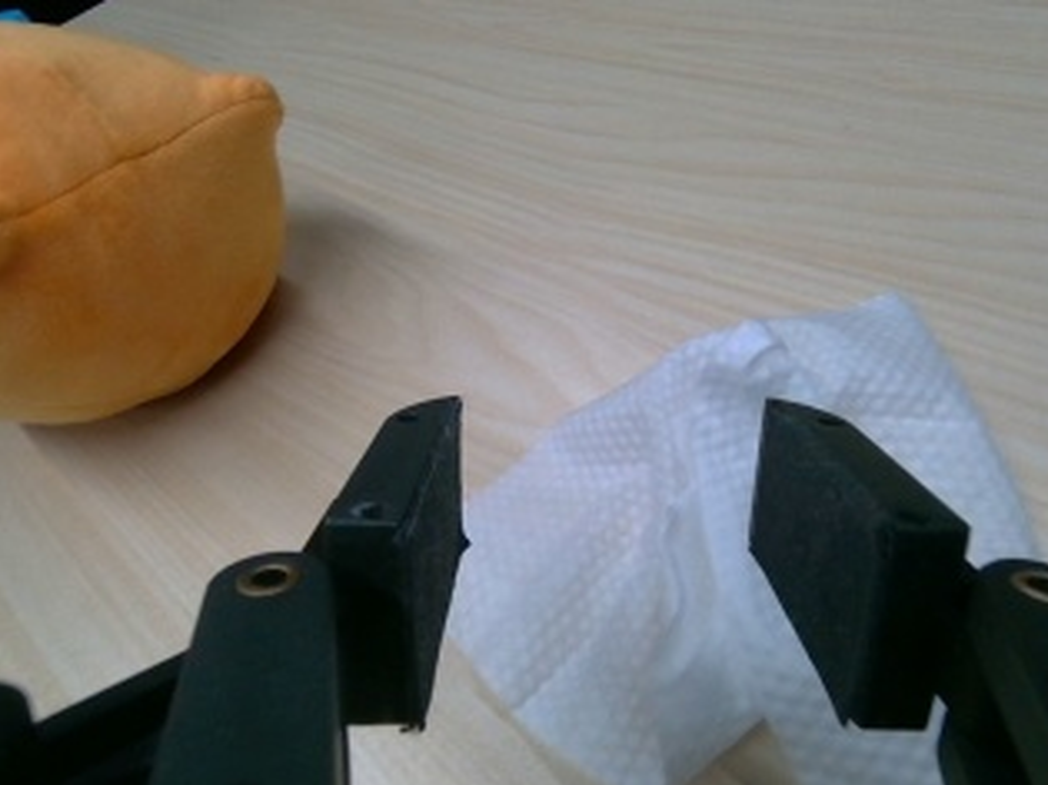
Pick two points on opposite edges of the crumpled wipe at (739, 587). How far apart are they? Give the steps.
Physical span ≈ 7.9 cm
Endpoints: (737, 735), (744, 322)
Span in the image = √((744 − 737)² + (735 − 322)²) = 413 px
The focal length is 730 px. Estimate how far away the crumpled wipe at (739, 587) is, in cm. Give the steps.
Depth = focal length × physical span / span in the image = 730 × 7.9 / 413 = 14.0 cm
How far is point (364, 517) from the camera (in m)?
0.073
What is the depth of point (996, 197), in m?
0.211
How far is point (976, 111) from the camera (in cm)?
23.7
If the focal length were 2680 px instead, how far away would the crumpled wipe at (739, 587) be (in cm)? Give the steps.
Depth = focal length × physical span / span in the image = 2680 × 7.9 / 413 = 51.3 cm
